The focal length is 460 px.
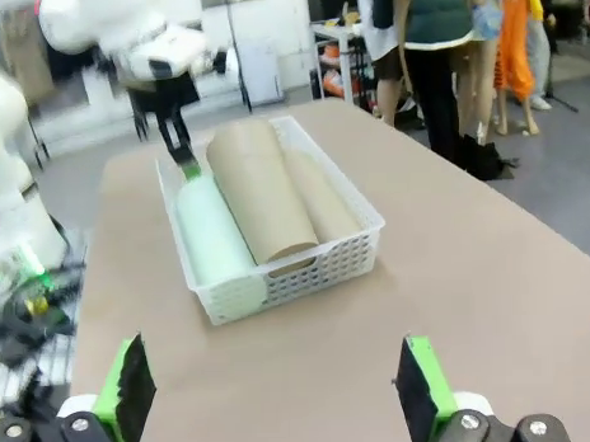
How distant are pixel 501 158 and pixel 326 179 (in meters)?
2.323

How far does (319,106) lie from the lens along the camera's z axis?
1.072 m

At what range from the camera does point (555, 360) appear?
36.4 centimetres

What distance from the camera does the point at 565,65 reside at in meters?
4.034

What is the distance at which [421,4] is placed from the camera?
173.1cm

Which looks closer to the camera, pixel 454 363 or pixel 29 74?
pixel 454 363

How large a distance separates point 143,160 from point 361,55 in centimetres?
233.4

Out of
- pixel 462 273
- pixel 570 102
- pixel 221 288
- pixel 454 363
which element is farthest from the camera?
pixel 570 102

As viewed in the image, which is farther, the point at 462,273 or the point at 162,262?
the point at 162,262

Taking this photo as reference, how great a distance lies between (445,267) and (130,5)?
0.463 m

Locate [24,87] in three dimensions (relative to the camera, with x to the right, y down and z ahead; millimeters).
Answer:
(-2294, -1141, 3357)

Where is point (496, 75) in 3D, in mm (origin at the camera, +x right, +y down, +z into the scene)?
(1278, -905, 2628)

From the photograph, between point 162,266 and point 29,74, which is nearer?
point 162,266

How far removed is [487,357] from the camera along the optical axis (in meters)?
0.388

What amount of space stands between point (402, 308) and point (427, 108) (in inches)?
68.55

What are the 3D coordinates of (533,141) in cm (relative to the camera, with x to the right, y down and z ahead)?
(151.9, -49.3, 264.4)

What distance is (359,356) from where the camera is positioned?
1.382 ft

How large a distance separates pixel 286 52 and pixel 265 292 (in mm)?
4028

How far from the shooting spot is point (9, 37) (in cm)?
314.5

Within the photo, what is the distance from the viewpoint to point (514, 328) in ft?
1.345

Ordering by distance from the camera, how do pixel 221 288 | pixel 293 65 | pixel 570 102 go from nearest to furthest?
pixel 221 288 < pixel 570 102 < pixel 293 65

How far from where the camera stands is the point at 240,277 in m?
0.436

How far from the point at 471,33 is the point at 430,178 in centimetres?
151.7
